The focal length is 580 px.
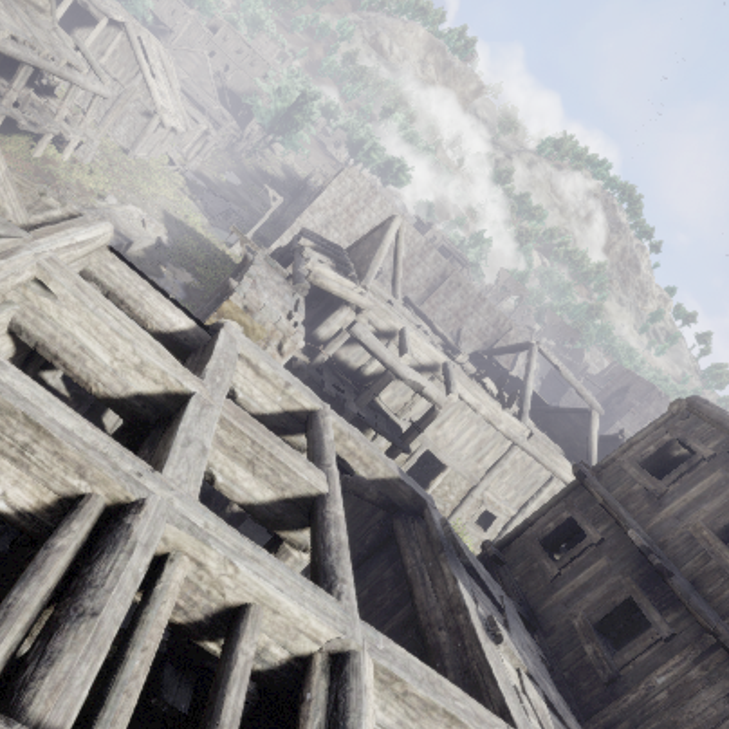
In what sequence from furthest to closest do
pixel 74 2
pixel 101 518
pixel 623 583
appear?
pixel 74 2
pixel 623 583
pixel 101 518

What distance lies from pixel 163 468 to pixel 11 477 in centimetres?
113

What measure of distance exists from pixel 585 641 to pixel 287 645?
7939 mm

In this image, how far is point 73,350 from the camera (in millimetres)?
6024

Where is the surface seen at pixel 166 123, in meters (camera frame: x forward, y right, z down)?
(35.49, -12.69, -15.45)

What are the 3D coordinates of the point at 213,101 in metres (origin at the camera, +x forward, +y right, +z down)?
(59.30, -16.15, -28.06)

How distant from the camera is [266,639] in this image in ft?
16.3

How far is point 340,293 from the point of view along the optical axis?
782 inches

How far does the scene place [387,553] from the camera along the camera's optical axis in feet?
33.0

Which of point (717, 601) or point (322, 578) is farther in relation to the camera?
point (717, 601)

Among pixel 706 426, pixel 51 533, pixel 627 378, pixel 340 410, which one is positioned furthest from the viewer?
pixel 627 378

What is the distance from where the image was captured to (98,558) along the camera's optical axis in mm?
3894

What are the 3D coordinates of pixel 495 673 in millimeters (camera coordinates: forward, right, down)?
(6833, 1458, 3482)

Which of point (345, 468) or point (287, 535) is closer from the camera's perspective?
point (287, 535)

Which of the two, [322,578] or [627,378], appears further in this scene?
[627,378]

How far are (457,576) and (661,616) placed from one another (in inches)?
172

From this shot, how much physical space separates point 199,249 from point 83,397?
23491mm

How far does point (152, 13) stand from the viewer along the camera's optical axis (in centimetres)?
6678

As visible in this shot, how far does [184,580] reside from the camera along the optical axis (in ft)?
15.3

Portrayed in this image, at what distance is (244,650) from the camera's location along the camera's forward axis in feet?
14.7

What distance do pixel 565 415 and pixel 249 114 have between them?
198 ft

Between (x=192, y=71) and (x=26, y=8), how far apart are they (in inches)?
1615

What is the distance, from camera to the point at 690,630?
9908mm
